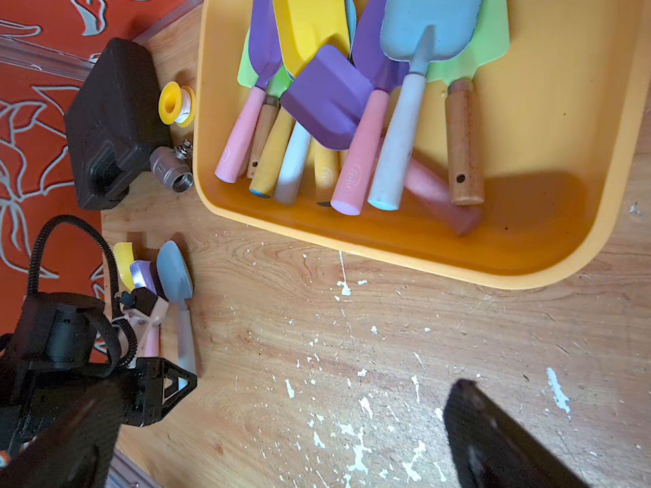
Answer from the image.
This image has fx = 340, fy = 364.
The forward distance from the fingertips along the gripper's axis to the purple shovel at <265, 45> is 34.9 cm.
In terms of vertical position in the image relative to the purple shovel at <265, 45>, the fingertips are further down.
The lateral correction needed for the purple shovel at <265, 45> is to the left.
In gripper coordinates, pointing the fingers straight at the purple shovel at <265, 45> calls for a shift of 2.4 cm to the left and 6.6 cm up.
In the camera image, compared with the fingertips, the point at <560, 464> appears lower.
